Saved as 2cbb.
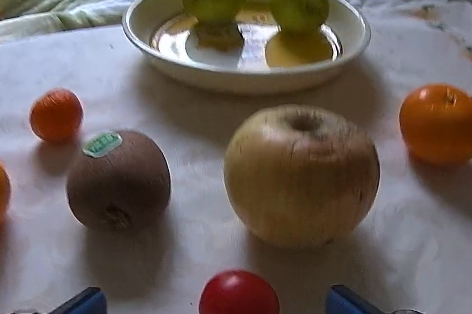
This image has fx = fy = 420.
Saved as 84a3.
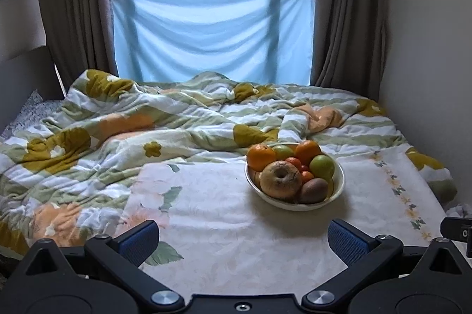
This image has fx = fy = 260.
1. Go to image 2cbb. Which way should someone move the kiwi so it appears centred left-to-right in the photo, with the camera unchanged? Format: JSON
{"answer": "right"}
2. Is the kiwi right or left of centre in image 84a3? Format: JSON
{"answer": "right"}
